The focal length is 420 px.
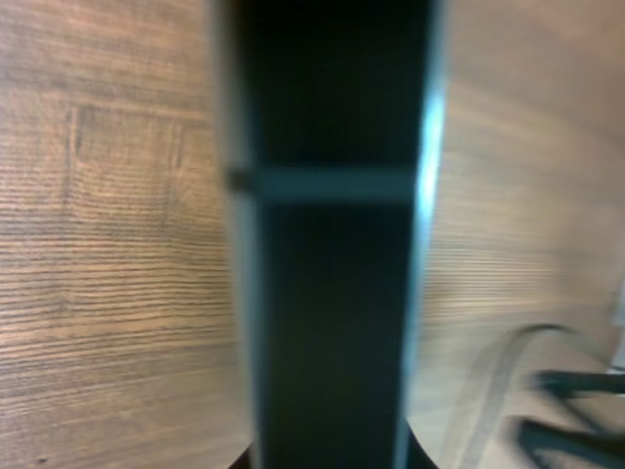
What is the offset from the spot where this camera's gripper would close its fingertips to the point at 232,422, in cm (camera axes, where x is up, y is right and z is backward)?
(-6.8, -4.9, -13.7)

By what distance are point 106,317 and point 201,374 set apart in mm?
56

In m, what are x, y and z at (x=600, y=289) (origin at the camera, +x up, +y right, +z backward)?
(-0.055, 0.288, -0.400)

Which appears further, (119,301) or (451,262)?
(451,262)

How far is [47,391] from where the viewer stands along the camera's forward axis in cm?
18.2

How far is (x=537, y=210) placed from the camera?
31.0cm

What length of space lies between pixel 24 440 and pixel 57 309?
61 millimetres

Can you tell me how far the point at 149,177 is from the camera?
0.176m

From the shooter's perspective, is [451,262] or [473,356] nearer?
[451,262]

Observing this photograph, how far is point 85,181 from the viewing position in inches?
6.54

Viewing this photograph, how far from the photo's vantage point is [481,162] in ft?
0.872

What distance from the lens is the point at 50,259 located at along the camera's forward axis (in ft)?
0.551

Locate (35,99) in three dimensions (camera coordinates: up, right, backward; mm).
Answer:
(47, -96, -152)

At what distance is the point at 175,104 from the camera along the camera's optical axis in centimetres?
17.3

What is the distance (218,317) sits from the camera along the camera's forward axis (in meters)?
0.209

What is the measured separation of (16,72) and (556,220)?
0.349 m

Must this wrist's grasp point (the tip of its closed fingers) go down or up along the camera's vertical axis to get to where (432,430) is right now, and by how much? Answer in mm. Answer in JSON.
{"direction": "down", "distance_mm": 121}

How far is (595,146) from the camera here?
32.6 centimetres

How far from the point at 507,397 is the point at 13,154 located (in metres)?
0.396

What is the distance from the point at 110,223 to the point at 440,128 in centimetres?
17.9

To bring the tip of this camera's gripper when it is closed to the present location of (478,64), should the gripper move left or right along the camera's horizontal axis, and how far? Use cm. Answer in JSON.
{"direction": "right", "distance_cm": 9.2}

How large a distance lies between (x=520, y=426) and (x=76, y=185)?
0.815ft

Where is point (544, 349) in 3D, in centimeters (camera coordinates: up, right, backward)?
(-10.8, 21.8, -38.0)

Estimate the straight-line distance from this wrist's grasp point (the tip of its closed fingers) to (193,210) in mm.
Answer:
118

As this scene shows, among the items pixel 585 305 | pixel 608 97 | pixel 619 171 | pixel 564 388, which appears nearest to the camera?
pixel 564 388

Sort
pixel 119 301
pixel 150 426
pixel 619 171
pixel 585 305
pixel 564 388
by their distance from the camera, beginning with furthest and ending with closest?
pixel 585 305 > pixel 619 171 > pixel 564 388 > pixel 150 426 > pixel 119 301

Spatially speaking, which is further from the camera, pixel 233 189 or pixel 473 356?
pixel 473 356
